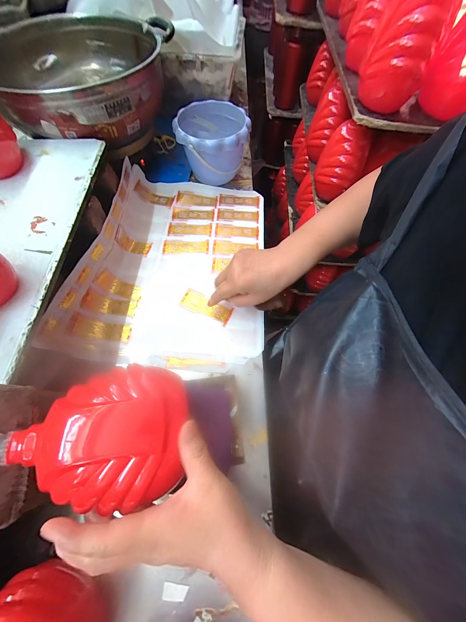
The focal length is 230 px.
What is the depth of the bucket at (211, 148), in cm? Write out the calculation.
Edges: (211, 99), (211, 185)
Real span ≈ 20.0 cm
Span in the image = 185 - 99 = 86 px
Depth = focal length * real span / span in the image = 230 * 20.0 / 86 = 53.5 cm
